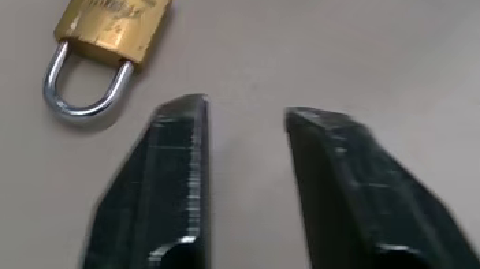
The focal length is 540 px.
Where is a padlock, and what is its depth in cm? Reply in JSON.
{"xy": [111, 21], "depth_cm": 12.9}
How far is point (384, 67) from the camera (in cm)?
13.5
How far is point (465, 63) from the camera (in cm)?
13.7
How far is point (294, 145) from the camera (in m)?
0.10
